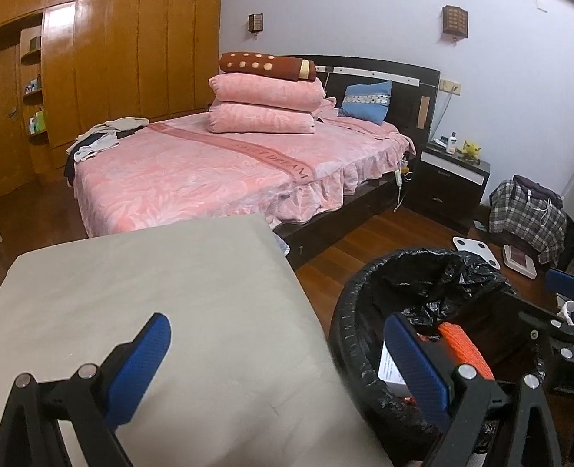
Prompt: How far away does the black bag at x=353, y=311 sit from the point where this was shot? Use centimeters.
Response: approx. 32.5 cm

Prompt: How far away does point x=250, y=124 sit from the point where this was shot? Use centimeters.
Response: approx. 136.2 cm

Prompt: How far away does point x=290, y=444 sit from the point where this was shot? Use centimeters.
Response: approx. 19.4 cm

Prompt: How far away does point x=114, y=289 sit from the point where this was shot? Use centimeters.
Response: approx. 34.3 cm

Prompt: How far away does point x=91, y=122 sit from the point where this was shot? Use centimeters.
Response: approx. 225.1 cm

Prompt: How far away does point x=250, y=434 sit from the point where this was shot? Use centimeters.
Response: approx. 20.1 cm

